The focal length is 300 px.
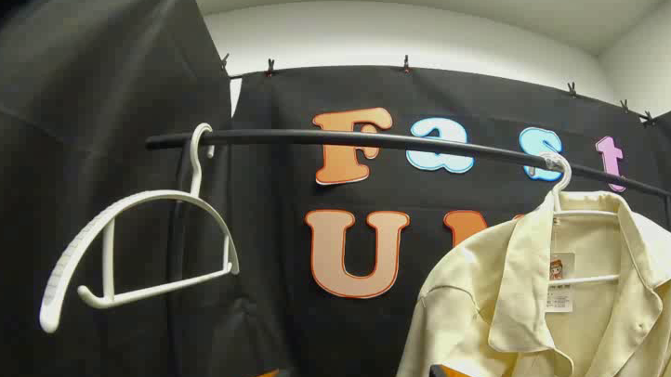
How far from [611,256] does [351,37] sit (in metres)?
1.485

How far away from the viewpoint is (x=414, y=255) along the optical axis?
85.5cm

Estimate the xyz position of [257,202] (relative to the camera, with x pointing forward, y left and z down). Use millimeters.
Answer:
(1012, 271, 51)

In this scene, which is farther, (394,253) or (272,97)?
(272,97)

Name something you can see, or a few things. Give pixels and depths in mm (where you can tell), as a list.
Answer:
- black rail (370, 142): 323 mm
- cream shirt (556, 335): 254 mm
- empty white hanger (138, 256)

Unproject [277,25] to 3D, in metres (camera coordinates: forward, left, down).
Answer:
(1.403, 0.336, -1.047)

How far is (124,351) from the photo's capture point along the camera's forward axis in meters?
0.395

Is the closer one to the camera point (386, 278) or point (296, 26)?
point (386, 278)

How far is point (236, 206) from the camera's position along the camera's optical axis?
97.6cm

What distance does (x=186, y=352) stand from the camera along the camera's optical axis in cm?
58.4

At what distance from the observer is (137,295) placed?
0.578 feet

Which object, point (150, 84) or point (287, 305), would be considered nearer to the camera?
point (150, 84)

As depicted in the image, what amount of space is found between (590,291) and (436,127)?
2.835 feet

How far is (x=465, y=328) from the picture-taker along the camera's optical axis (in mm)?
301

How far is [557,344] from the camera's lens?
24.7cm

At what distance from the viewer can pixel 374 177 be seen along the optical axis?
0.961m

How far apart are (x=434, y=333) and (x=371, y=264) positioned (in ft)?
1.876

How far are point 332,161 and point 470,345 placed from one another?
80.1 cm
